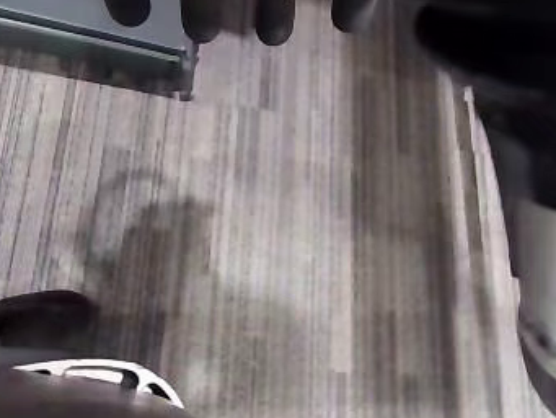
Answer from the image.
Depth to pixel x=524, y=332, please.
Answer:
The depth is 114mm.
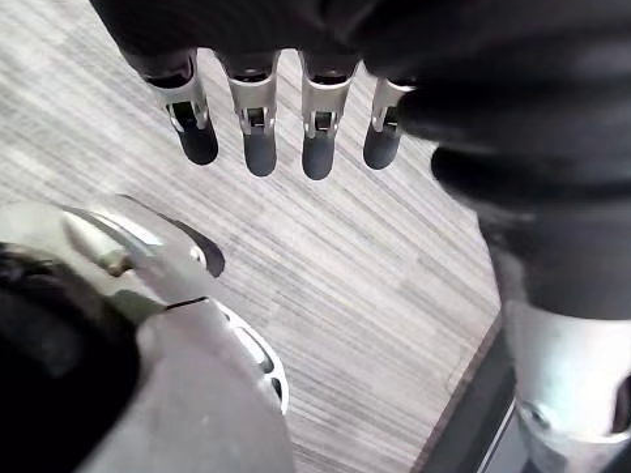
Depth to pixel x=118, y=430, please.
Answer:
The depth is 99mm.
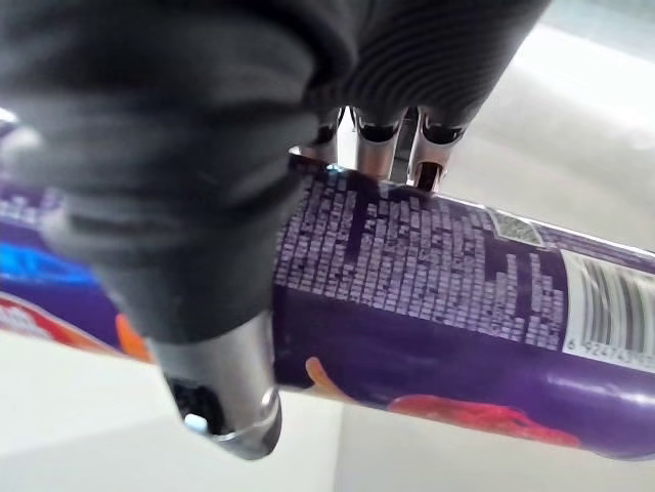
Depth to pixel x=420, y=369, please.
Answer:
The depth is 83mm.
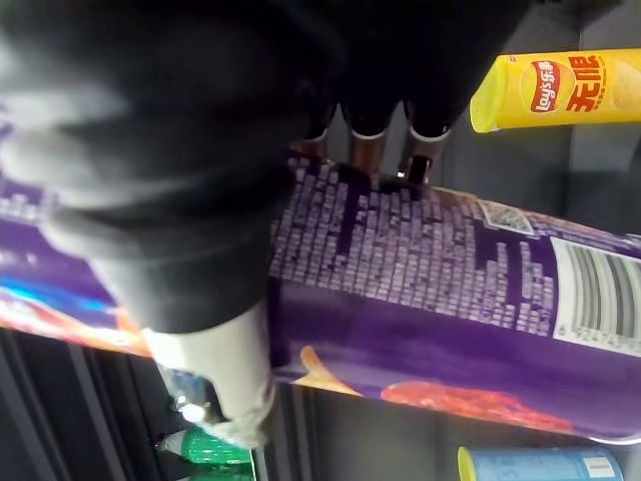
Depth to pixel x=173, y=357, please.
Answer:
The depth is 67mm.
